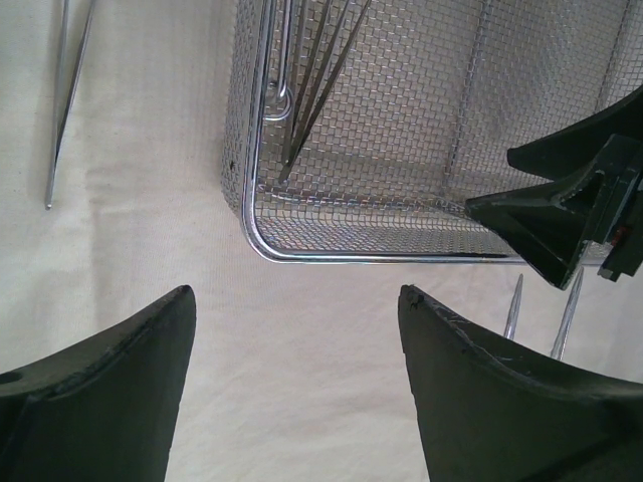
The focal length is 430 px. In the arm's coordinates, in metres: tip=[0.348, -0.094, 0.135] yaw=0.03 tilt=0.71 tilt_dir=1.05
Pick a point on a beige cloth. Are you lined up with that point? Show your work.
Beige cloth: pixel (6, 278)
Where the gripper would land if it went straight down: (248, 251)
Offset right in the image ~ -0.109 m
Offset up in the image ~ -0.020 m
Image right, in the arm's axes = (cos(yaw), sin(yaw)) = (cos(0.03), sin(0.03)) = (1.000, 0.030)
Image up, in the arm's axes = (-sin(yaw), cos(yaw)) = (-0.030, 1.000)
Move = offset right * image right + offset up * image up = -0.109 * (1.000, 0.030) + (-0.020) * (-0.030, 1.000) = (-0.108, -0.023) m
New position = tip + move = (0.348, -0.094) + (-0.108, -0.023) = (0.240, -0.117) m
Length of the move = sqrt((-0.108)**2 + (-0.023)**2) = 0.110 m
Lined up (within 0.02 m)? 0.110 >= 0.02, so no
